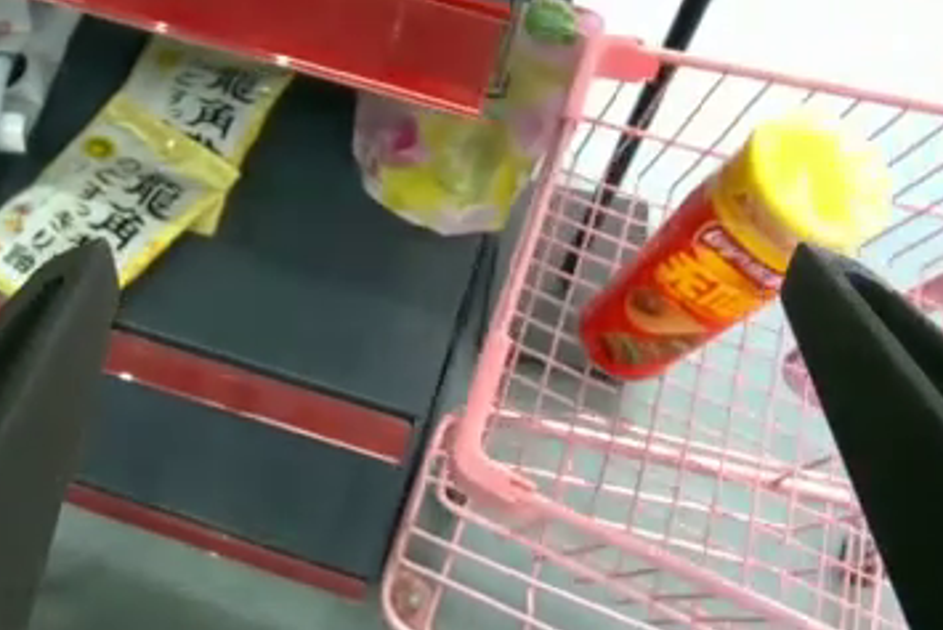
1. Estimate depth: the yellow lid near <822, 179>. Report lengths in centimetres. Tell me briefly.
The depth of the yellow lid near <822, 179> is 38.5 cm.
2. Would the yellow lid near <822, 179> make it through a 20 cm-wide passage? Yes or no?
yes
